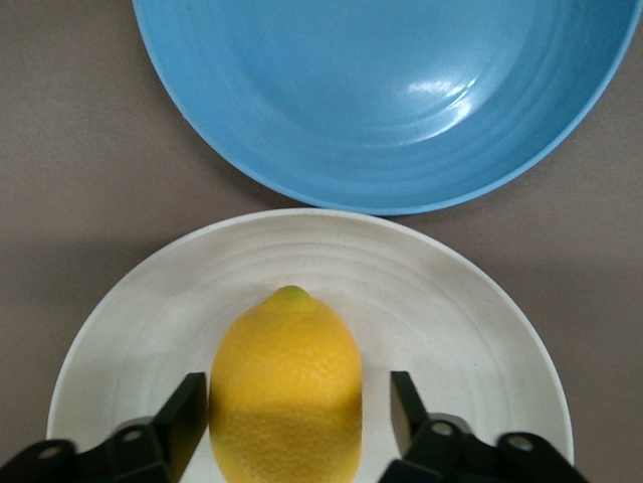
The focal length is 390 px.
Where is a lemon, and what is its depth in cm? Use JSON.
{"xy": [286, 392], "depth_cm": 13.3}
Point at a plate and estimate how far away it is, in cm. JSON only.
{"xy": [453, 301], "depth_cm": 16.2}
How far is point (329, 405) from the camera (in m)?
0.136
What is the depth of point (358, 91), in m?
0.162
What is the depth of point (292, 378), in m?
0.134
